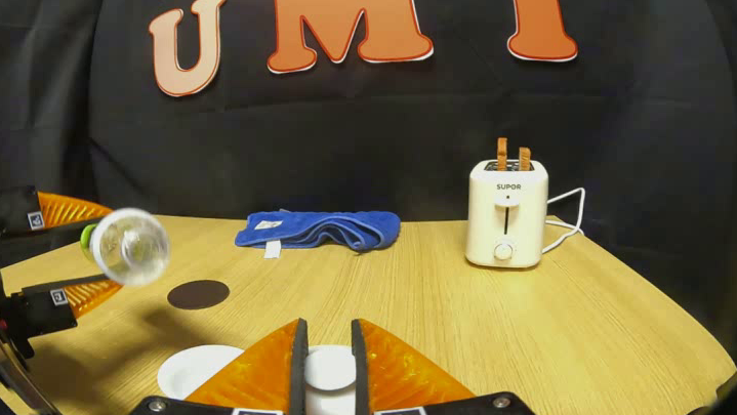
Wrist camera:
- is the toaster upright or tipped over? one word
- Upright
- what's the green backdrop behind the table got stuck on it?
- The backdrop is black, not green, and it has big orange letters on it.
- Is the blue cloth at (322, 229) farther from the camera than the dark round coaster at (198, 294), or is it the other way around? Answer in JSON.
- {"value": "blue cloth"}
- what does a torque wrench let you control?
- How tightly a fastener is turned
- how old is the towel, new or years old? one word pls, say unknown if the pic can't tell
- Unknown
